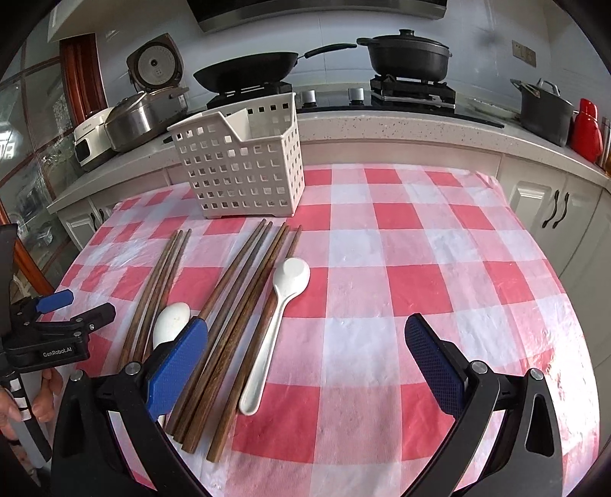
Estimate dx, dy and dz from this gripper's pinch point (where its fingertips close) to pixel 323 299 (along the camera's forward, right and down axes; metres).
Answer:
(0.073, 0.013, 0.005)

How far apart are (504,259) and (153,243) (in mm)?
471

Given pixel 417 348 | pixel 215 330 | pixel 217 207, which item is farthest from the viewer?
pixel 217 207

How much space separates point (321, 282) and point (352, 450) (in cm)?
14.8

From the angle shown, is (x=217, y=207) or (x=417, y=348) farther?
(x=217, y=207)

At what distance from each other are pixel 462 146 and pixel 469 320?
34.9 cm

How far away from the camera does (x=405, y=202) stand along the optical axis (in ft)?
0.979

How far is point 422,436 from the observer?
106 mm

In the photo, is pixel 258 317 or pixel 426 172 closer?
pixel 258 317

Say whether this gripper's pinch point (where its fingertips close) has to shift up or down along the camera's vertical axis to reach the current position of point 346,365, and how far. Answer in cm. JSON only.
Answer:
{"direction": "down", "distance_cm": 4.5}

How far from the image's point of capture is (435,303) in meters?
0.181

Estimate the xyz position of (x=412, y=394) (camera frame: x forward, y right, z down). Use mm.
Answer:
(131, 73, 98)

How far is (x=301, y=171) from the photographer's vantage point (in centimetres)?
31.6

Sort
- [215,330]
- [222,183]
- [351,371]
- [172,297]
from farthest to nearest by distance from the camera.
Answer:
[222,183], [172,297], [215,330], [351,371]

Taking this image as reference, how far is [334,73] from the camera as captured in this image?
724mm

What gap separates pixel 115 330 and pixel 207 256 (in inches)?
5.92

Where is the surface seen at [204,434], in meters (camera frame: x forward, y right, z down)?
(0.120, -0.073, 0.130)

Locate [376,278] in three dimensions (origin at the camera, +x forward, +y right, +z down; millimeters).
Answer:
(212, 64, 24)

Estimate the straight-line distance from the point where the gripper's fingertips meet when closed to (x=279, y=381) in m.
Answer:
0.065

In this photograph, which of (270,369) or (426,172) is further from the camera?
(426,172)

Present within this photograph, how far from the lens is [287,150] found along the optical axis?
0.819ft

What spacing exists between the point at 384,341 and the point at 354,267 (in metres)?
0.082

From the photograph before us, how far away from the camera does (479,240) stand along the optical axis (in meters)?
0.228

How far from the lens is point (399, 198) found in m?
0.309

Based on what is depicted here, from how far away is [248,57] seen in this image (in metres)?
0.400

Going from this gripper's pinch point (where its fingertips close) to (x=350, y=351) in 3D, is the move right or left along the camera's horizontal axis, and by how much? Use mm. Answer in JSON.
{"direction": "right", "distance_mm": 31}

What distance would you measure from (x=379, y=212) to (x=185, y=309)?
0.249m
